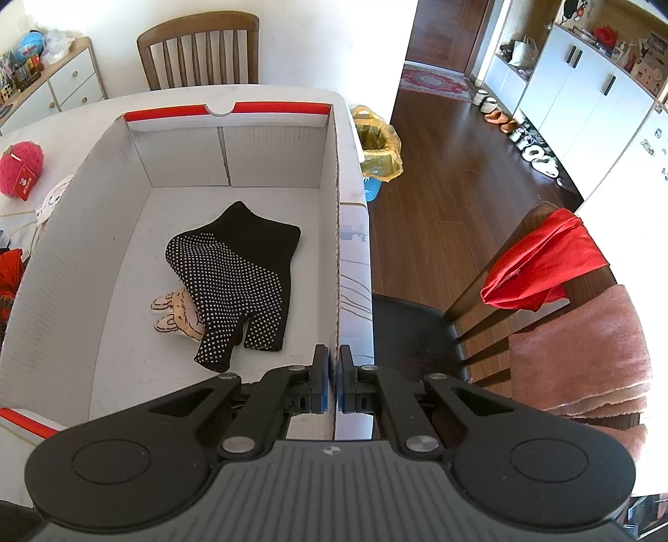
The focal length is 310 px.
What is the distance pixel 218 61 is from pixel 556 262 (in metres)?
1.156

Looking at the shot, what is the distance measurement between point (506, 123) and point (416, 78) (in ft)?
2.618

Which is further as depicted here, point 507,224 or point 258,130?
point 507,224

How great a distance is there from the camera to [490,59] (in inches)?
76.36

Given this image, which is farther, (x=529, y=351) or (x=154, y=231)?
(x=529, y=351)

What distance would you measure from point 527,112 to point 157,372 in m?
2.486

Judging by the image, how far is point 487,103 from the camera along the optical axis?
1885mm

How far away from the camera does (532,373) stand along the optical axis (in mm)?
350

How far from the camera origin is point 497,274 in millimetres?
410

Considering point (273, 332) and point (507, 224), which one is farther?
point (507, 224)

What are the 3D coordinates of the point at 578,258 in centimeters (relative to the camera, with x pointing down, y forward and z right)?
(-2.5, 30.4, 31.3)

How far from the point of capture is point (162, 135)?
0.243m

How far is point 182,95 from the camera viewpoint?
1.388ft

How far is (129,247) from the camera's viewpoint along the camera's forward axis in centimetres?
26.9

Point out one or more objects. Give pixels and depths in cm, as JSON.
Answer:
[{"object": "small plush toy", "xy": [180, 317], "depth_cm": 21.1}, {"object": "black dotted glove", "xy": [238, 267], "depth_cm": 25.4}, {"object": "white cardboard box", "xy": [267, 167], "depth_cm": 29.0}]

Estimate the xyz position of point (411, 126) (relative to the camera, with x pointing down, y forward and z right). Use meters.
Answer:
(-0.919, 1.685, 0.490)

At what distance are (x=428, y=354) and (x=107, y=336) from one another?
544 millimetres

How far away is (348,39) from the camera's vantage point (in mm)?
886
